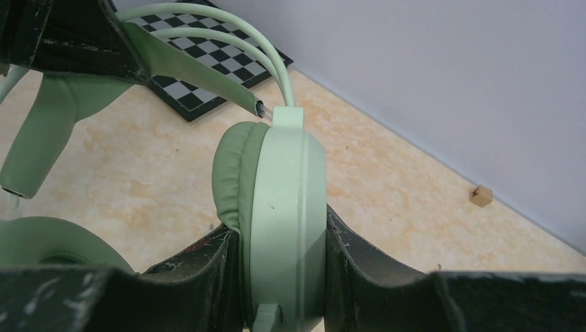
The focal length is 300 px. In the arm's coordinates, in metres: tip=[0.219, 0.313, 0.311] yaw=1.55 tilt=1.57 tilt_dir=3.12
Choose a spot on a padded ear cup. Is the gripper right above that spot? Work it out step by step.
Padded ear cup: at (41, 240)
Spot straight below the gripper: (285, 209)
Offset right in the picture ~ -0.119 m
Offset up in the picture ~ -0.007 m
Picture right, in the arm's axes = (cos(yaw), sin(yaw)) = (cos(1.55), sin(1.55)) = (0.021, 1.000)
Picture up, in the arm's axes = (-sin(yaw), cos(yaw)) = (-1.000, 0.021)
Move = offset right * picture right + offset up * picture up = -0.119 * (0.021, 1.000) + (-0.007) * (-1.000, 0.021) = (0.005, -0.119) m
New position = tip + move = (0.219, 0.313) + (0.005, -0.119) = (0.224, 0.194) m
Distance to move = sqrt(0.005**2 + (-0.119)**2) = 0.119 m
Lined up (within 0.02 m)? 0.119 >= 0.02, so no
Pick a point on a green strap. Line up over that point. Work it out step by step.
Green strap: at (171, 63)
Spot straight below the gripper: (285, 209)
Offset right in the picture ~ -0.084 m
Offset up in the picture ~ 0.121 m
Picture right, in the arm's axes = (cos(yaw), sin(yaw)) = (cos(1.55), sin(1.55)) = (0.021, 1.000)
Picture up, in the arm's axes = (-sin(yaw), cos(yaw)) = (-1.000, 0.021)
Move = offset right * picture right + offset up * picture up = -0.084 * (0.021, 1.000) + 0.121 * (-1.000, 0.021) = (-0.123, -0.081) m
New position = tip + move = (0.219, 0.313) + (-0.123, -0.081) = (0.096, 0.232) m
Distance to move = sqrt((-0.123)**2 + (-0.081)**2) = 0.147 m
Lined up to begin with (within 0.02 m)? 0.147 >= 0.02, so no
